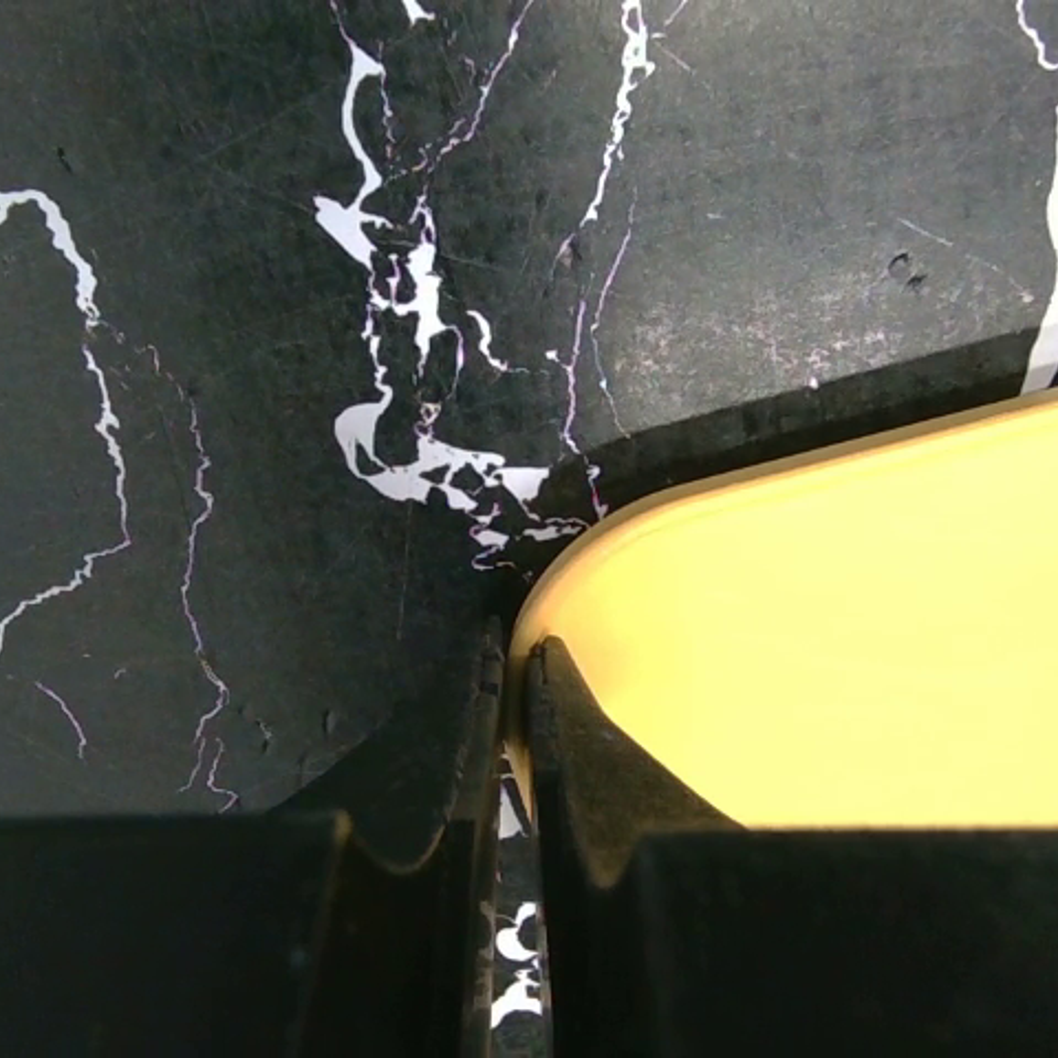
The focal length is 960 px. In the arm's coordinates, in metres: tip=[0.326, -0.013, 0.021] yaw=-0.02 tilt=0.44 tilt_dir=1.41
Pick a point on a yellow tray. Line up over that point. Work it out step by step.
Yellow tray: pixel (1030, 616)
Spot straight below the gripper: (513, 638)
Offset right in the image ≈ 0.085 m
Offset up in the image ≈ 0.002 m
Image right, in the arm's axes = (cos(yaw), sin(yaw)) = (cos(-0.02), sin(-0.02)) = (1.000, -0.020)
Image up, in the arm's axes = (-sin(yaw), cos(yaw)) = (0.020, 1.000)
Move = offset right × image right + offset up × image up = 0.085 × (1.000, -0.020) + 0.002 × (0.020, 1.000) = (0.085, 0.000) m
Goal = tip + move = (0.326, -0.013) + (0.085, 0.000) = (0.411, -0.013) m
Length of the move = √(0.085² + 0.000²) = 0.085 m
Lined up before the move (within 0.02 m)? 0.085 ≥ 0.02, so no
